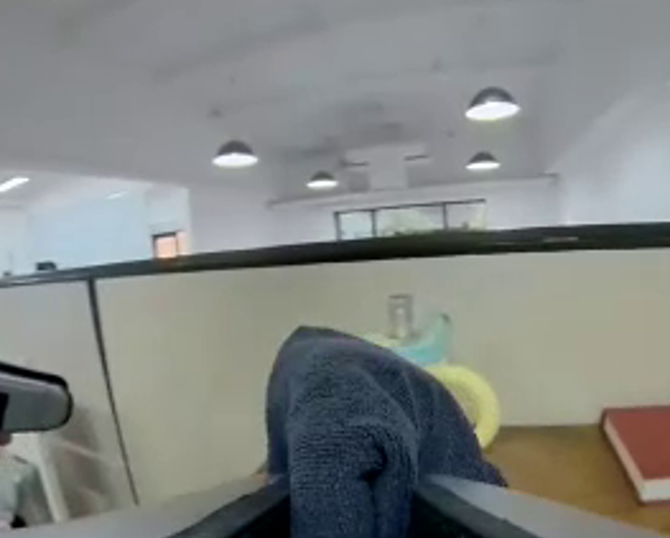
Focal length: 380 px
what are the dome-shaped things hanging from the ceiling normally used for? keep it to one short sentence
they're normally used to light up a room.
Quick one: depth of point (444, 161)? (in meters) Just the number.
5.81
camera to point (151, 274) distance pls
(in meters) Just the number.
0.71
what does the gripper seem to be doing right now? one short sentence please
it seems to be holding up a piece of fabric over a desk.
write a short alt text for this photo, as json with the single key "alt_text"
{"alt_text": "a wrist camera view of a dark blue cloth at a gripper, with a cubicle divider and hanging lamps behind it"}
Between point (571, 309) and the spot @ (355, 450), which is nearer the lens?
spot @ (355, 450)
